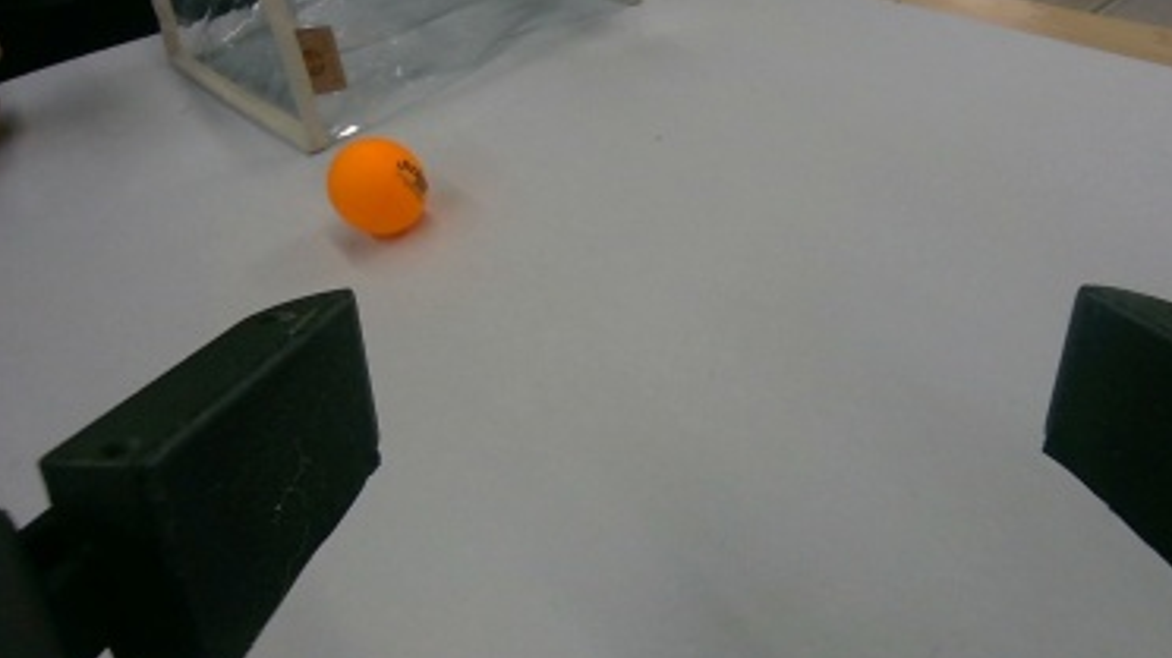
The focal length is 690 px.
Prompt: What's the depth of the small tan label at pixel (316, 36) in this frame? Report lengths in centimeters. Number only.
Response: 33.7

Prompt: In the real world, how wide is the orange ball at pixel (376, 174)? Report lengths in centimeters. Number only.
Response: 3.8

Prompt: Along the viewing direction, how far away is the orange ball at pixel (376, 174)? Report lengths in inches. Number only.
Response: 10.8

